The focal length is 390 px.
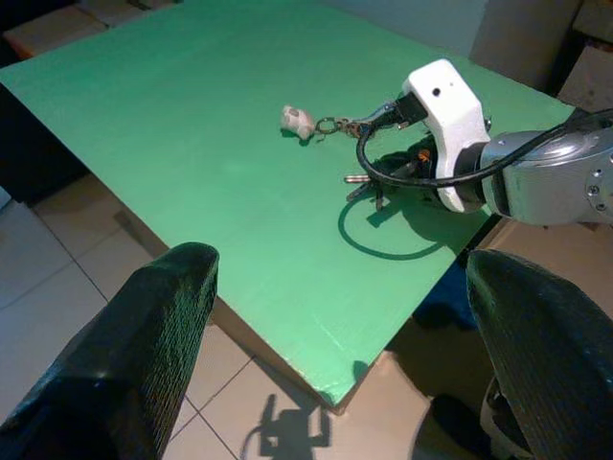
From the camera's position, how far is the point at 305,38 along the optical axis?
569 mm

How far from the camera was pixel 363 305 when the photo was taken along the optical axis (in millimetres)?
318

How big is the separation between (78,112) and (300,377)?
40.3 cm

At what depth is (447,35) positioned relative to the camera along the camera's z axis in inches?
20.95

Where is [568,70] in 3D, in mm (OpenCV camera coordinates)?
(594, -373, 886)

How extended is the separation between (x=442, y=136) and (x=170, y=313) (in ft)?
0.833

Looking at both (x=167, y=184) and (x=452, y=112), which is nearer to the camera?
(x=452, y=112)

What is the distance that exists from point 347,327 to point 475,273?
0.723ft

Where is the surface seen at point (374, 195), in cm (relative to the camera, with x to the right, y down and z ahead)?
(6.3, -3.5, 38.5)

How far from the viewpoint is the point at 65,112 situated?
1.494 ft

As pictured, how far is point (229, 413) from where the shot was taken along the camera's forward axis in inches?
30.25

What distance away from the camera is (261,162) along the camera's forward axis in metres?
0.411

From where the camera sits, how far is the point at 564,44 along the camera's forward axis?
863 millimetres

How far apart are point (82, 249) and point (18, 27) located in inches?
19.99

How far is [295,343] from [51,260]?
89.6 cm

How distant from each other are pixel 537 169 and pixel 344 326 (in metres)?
0.175

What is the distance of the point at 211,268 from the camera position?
0.313ft

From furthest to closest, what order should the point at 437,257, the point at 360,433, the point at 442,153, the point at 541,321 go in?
the point at 360,433
the point at 437,257
the point at 442,153
the point at 541,321

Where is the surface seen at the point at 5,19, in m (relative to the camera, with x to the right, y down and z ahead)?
(-0.648, -0.451, 0.817)

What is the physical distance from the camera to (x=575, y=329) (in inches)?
2.51

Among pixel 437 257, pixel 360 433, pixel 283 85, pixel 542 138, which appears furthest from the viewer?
pixel 360 433

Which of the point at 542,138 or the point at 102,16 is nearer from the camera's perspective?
the point at 542,138

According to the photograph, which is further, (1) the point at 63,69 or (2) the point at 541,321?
(1) the point at 63,69
